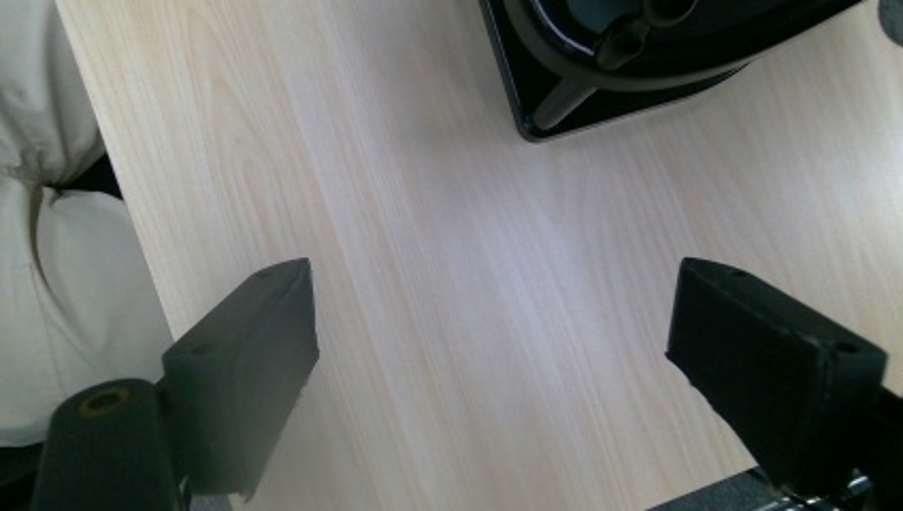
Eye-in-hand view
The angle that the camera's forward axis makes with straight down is 4°.
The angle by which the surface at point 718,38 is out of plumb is 82°.
